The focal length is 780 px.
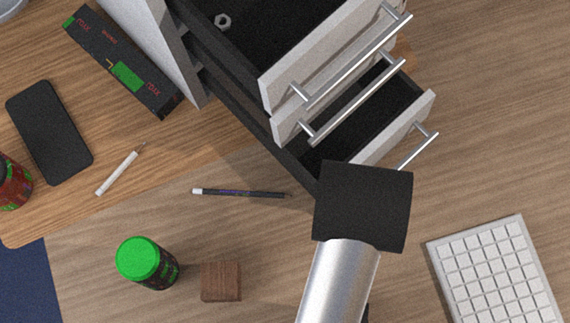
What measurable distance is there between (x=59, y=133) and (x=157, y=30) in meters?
0.314

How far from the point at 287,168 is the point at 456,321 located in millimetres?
292

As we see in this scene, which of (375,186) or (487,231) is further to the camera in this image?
(487,231)

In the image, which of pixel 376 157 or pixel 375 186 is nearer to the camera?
pixel 375 186

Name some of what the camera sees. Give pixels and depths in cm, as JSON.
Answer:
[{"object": "pencil", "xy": [119, 171], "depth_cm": 106.3}, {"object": "pen", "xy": [240, 193], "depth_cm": 104.8}, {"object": "nut", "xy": [220, 18], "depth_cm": 85.1}, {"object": "cube", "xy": [220, 282], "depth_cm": 97.9}]

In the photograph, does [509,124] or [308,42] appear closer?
[308,42]

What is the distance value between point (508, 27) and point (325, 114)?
291mm

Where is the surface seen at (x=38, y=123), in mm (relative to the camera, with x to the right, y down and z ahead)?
(-345, -53, 1088)

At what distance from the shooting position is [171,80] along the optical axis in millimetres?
1103

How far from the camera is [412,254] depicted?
3.356ft

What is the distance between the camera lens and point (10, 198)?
101.7cm

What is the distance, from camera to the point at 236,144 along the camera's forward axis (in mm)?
1074

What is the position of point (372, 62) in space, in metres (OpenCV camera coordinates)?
(0.105, -0.119, 0.938)

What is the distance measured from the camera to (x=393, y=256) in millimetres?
1024

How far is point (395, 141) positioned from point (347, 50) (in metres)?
0.192

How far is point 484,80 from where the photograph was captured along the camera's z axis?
3.540 ft

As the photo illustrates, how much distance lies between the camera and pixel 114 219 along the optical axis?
3.464 feet

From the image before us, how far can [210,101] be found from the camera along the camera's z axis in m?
1.091
